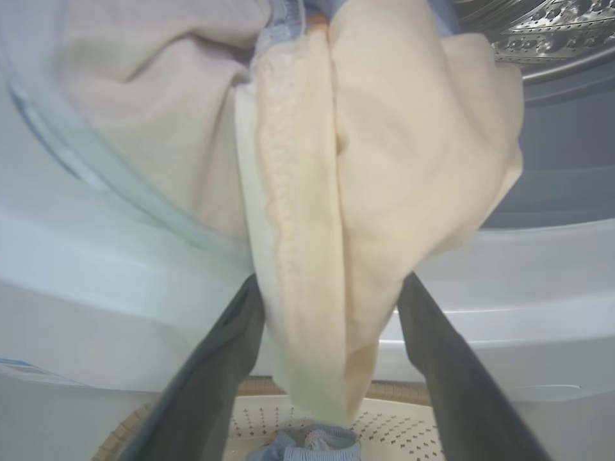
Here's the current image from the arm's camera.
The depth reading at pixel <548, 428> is 33.6 cm.
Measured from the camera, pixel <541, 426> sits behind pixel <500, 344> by 17.2 cm.
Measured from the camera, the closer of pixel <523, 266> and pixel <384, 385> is pixel <523, 266>.
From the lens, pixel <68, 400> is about 33.4 cm away.
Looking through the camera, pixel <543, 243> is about 12.3 cm away.
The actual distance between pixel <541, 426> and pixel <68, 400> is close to 51.2 cm.
